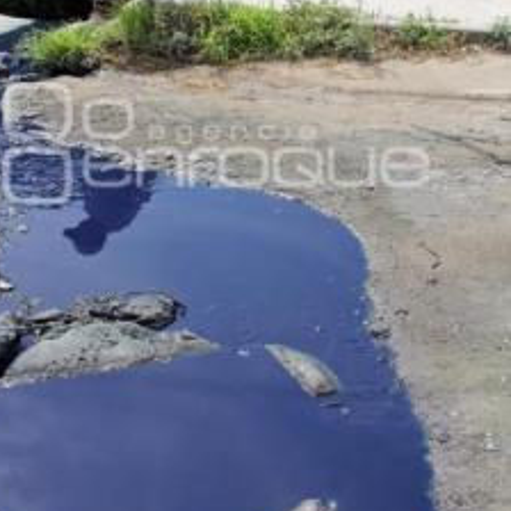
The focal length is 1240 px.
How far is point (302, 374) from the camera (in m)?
3.943
